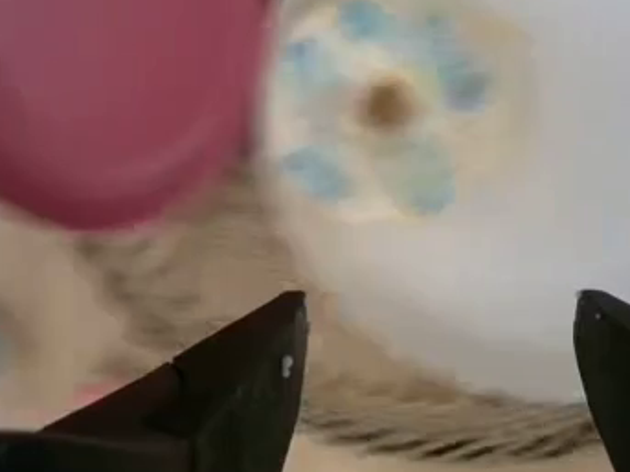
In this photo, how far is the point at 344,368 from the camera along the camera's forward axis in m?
0.267

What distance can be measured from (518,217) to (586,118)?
41mm

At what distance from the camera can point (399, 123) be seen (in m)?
0.189

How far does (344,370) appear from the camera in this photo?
267 millimetres

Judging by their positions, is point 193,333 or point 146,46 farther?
point 193,333

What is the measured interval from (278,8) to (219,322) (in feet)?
0.488

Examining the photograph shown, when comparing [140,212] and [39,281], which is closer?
[140,212]

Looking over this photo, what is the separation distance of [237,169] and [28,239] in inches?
5.23

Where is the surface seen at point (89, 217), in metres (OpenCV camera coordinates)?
(-0.093, -0.008, 0.256)

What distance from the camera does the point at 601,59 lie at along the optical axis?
0.185 metres

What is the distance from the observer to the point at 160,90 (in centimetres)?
24.8

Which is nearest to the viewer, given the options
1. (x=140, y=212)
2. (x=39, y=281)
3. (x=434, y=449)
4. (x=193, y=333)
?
(x=140, y=212)

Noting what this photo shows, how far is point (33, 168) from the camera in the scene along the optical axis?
275 mm

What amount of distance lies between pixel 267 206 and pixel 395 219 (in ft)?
0.242

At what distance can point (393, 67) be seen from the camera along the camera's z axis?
7.28 inches

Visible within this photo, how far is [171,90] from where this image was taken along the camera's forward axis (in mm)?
246

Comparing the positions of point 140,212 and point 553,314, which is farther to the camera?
point 140,212

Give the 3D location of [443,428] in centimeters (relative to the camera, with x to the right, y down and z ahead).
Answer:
(5.6, 8.4, 25.7)

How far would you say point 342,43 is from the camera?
18.8cm

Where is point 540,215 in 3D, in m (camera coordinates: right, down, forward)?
(0.081, -0.007, 0.206)

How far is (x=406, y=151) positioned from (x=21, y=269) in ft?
0.753

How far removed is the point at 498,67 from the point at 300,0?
0.226 ft

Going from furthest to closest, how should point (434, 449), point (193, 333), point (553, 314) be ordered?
point (193, 333)
point (434, 449)
point (553, 314)
